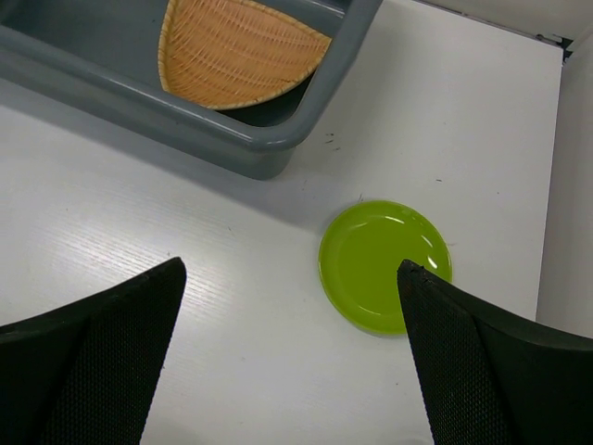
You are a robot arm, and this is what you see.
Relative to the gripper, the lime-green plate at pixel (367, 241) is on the right.
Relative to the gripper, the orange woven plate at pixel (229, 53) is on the left.
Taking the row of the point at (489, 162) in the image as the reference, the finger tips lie below it.
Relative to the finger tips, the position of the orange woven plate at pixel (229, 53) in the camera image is higher.
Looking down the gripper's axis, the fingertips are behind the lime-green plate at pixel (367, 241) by 16.9 cm.
